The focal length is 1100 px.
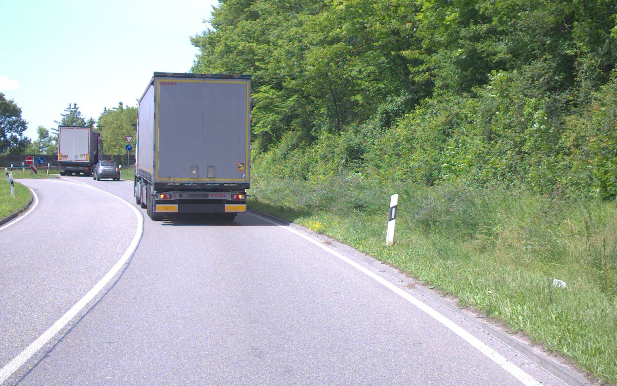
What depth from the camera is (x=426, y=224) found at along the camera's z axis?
23809 mm

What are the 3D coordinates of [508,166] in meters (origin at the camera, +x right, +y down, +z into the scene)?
(4.36, -0.58, 24.07)

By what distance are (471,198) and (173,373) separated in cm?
1456

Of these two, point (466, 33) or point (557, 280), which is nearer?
point (557, 280)

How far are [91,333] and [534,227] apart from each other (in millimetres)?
8611

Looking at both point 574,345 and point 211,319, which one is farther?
point 211,319

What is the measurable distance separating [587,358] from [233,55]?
55795 mm

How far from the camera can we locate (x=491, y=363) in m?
8.64

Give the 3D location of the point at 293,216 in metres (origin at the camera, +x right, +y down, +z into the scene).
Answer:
(-0.44, 0.67, 31.41)

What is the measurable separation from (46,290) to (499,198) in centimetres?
992

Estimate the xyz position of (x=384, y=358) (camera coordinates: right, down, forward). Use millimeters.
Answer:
(617, 1337, 8988)

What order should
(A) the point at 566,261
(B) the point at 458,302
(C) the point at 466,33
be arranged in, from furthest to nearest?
1. (C) the point at 466,33
2. (A) the point at 566,261
3. (B) the point at 458,302

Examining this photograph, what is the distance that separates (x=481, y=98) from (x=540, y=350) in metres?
20.7

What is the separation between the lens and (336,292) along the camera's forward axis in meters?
13.6

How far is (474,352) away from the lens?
30.4 ft

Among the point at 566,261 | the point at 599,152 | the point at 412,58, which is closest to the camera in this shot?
the point at 566,261

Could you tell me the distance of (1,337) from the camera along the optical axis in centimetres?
1002

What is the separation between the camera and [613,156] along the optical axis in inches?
710

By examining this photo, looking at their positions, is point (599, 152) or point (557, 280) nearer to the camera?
point (557, 280)

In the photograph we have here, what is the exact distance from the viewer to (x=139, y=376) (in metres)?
8.07

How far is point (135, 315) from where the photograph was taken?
37.8 ft

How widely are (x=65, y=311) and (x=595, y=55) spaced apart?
12.3 meters

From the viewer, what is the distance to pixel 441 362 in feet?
28.5
